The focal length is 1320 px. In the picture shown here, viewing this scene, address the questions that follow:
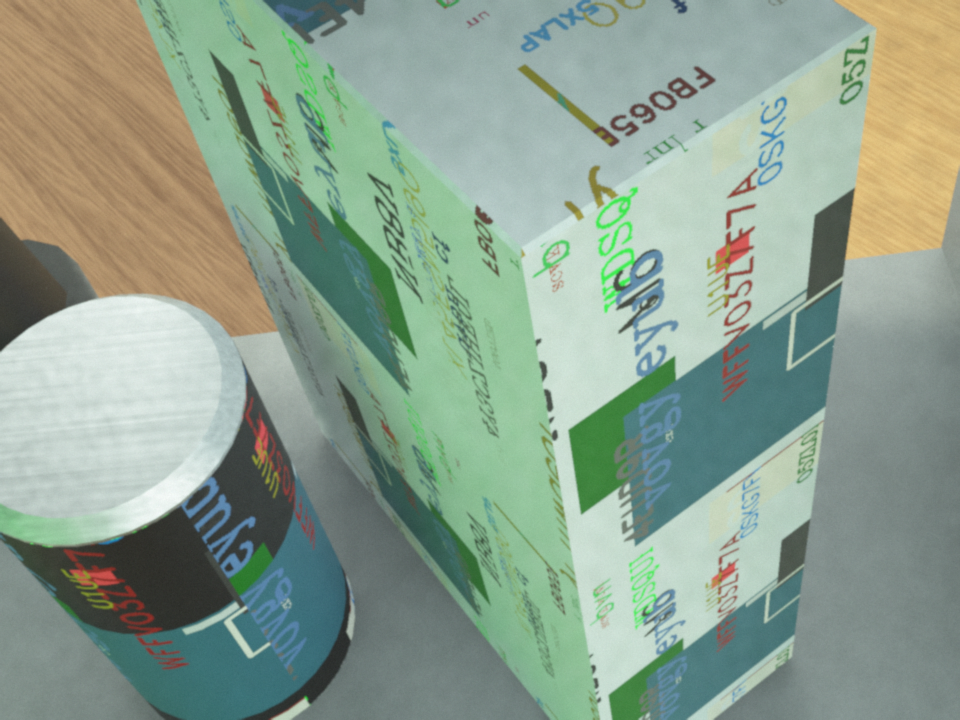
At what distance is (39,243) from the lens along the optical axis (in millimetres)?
739

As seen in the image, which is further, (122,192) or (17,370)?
(122,192)

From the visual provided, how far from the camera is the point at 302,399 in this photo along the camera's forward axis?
0.432 m

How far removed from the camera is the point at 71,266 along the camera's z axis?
741 millimetres

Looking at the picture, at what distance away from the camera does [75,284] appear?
72.5cm

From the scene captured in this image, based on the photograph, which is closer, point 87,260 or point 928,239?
point 87,260

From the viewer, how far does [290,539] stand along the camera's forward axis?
320 mm

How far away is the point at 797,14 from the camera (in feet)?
0.610

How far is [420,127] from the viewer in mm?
183

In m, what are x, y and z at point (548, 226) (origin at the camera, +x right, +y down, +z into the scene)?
(0.009, -0.017, 0.169)

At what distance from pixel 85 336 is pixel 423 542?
0.118 metres

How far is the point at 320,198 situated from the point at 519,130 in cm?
7.1

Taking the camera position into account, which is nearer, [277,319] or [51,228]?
[277,319]

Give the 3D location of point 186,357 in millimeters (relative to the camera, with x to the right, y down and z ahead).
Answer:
(-65, -1, 291)

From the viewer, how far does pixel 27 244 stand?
2.400ft

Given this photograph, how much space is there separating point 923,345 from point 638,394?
23.2 centimetres

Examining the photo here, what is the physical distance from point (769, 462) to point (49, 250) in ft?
1.871
